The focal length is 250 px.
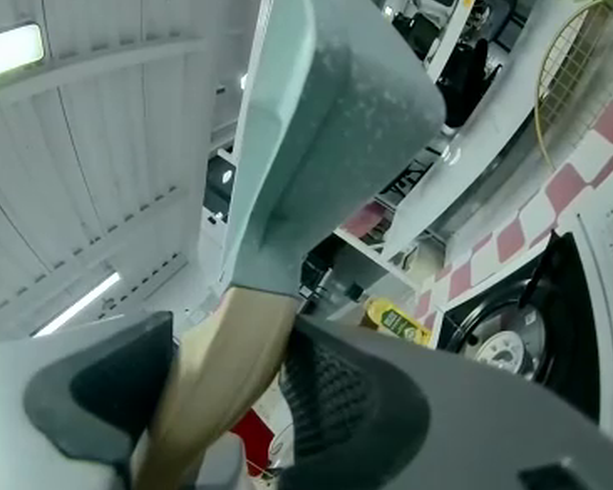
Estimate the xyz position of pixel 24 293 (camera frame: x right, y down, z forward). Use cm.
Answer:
(-265.8, 67.1, 154.4)

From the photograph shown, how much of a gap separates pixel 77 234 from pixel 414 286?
2.908m

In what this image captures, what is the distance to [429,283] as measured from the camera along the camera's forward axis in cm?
67.9

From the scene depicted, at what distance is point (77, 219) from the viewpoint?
1738 mm

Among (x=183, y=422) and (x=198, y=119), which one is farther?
(x=198, y=119)

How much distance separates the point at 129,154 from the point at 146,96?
1.971 ft

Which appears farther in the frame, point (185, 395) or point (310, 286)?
point (310, 286)

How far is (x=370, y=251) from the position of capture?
1.687 meters

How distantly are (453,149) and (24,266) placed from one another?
3.479m

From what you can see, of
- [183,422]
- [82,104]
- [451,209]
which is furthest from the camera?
[451,209]

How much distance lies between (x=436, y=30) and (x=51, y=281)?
4.372 m

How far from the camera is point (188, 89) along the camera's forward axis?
1.942m

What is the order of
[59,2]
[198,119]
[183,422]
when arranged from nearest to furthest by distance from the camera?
[183,422]
[59,2]
[198,119]

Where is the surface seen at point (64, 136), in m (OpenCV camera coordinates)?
(-1.710, -0.730, 1.157)

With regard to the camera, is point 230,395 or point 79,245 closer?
point 230,395

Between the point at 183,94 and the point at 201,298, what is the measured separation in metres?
3.219

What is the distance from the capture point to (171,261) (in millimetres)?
4110

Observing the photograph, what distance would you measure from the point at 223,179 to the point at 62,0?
5058 mm

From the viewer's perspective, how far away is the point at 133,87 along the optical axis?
144.0 cm

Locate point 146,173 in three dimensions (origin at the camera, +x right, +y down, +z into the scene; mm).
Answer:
(-1677, -730, 2241)

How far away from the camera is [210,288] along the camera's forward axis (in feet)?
13.765

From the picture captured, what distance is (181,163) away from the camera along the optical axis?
267.1 centimetres

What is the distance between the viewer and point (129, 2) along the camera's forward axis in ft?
3.018
